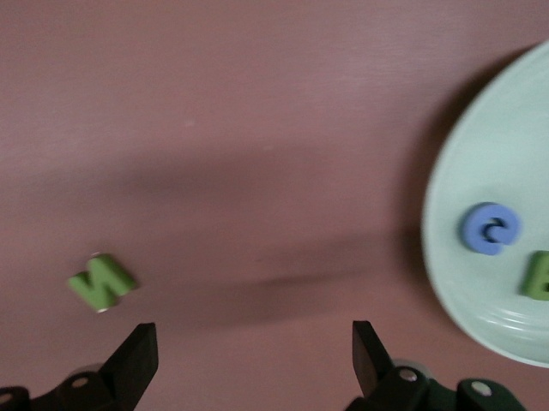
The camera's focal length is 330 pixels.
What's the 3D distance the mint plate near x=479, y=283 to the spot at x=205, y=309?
Approx. 18.2 cm.
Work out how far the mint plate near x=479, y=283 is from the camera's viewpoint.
Approx. 21.2 cm.
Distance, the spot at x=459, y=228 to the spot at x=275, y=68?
Approx. 14.7 cm.
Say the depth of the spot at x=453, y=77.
Approx. 18.8 cm.
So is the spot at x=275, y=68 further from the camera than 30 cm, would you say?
No.
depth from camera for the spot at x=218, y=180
Approx. 20.6 cm.
